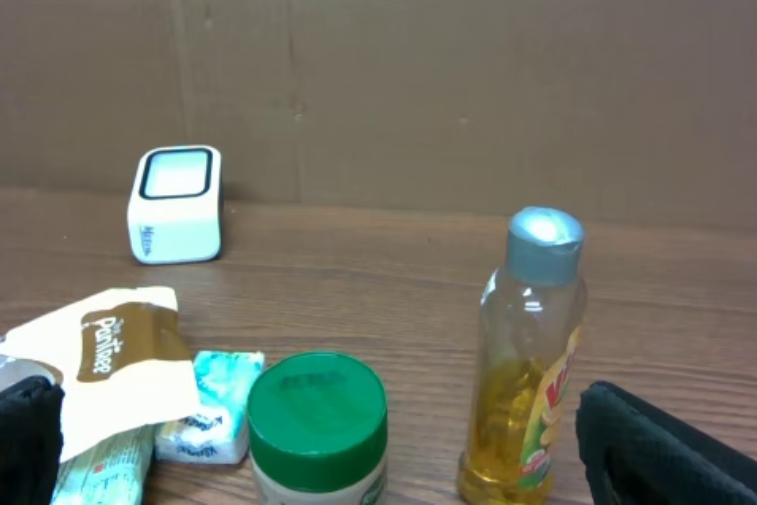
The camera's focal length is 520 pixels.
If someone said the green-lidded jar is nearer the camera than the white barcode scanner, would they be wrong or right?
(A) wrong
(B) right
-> (B) right
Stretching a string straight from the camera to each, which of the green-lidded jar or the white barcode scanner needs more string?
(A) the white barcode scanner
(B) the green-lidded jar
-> (A) the white barcode scanner
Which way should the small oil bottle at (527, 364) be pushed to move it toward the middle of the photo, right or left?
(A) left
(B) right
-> (A) left
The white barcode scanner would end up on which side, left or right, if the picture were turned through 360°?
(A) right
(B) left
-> (B) left
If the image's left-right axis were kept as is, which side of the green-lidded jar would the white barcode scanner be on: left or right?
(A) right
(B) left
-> (B) left
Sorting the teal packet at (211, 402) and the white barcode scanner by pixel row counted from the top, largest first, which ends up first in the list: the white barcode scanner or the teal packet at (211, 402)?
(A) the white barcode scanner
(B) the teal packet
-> (B) the teal packet
